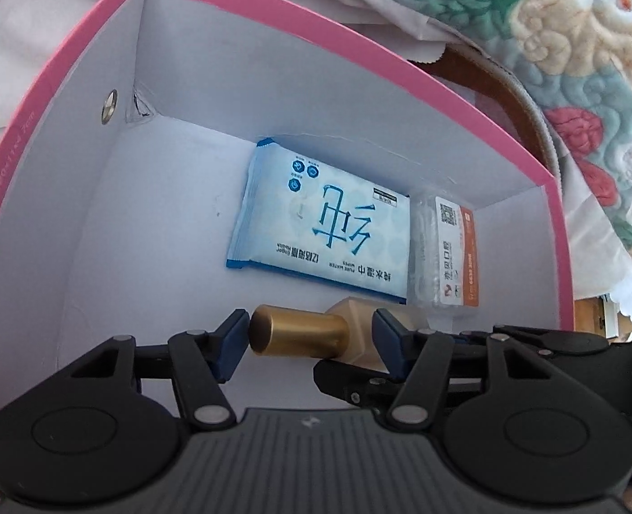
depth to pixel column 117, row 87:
0.108 metres
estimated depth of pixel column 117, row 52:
0.091 metres
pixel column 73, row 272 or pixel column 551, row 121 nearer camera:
pixel column 73, row 272
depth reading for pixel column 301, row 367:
0.169 metres
